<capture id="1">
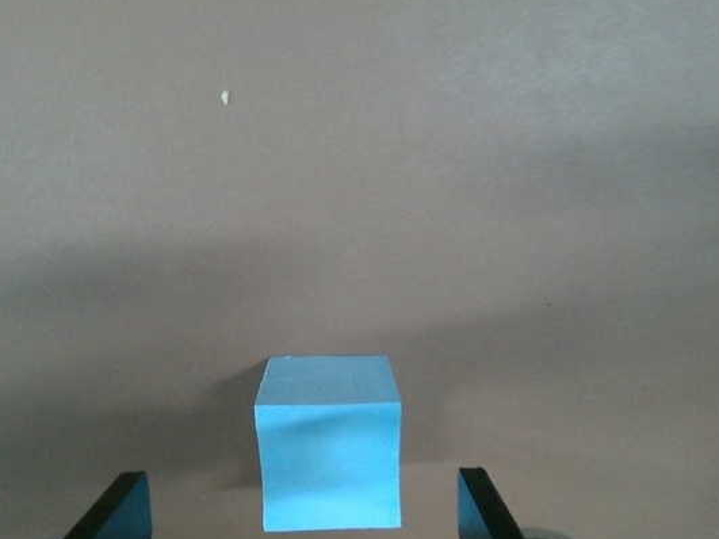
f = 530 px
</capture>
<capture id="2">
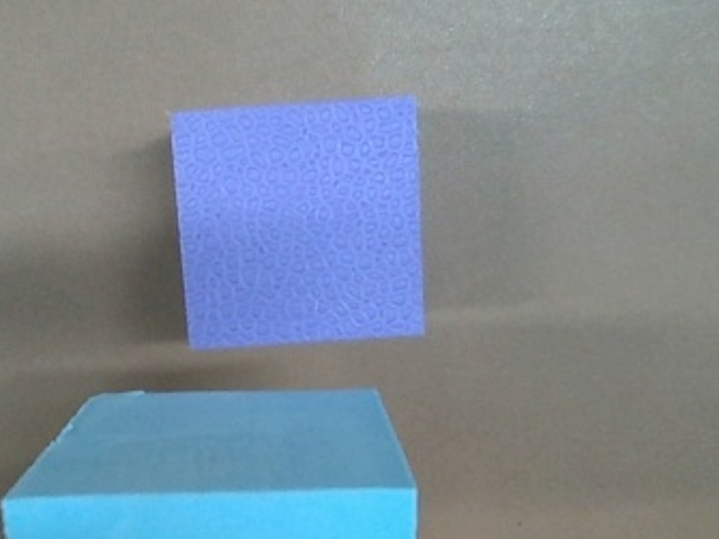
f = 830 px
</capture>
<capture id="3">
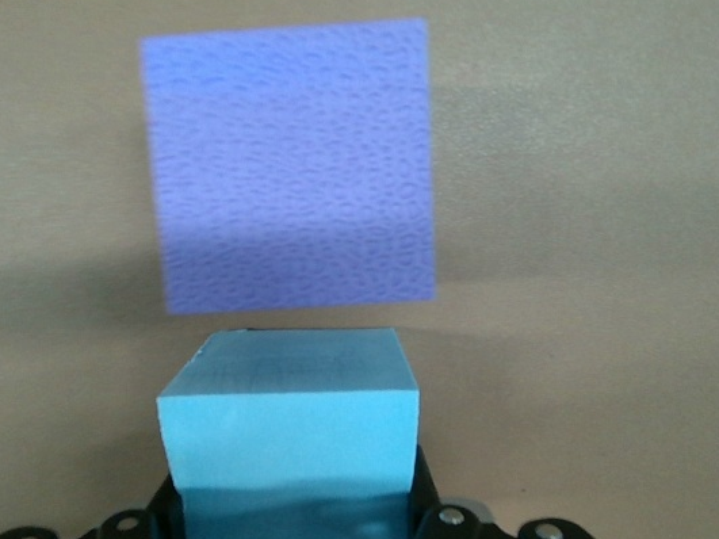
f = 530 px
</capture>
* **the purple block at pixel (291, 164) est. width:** 58 mm
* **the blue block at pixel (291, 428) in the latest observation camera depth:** 121 mm
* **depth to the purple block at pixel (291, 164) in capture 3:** 109 mm
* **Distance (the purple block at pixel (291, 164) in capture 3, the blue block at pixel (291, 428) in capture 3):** 59 mm
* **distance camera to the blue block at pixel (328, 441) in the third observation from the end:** 210 mm
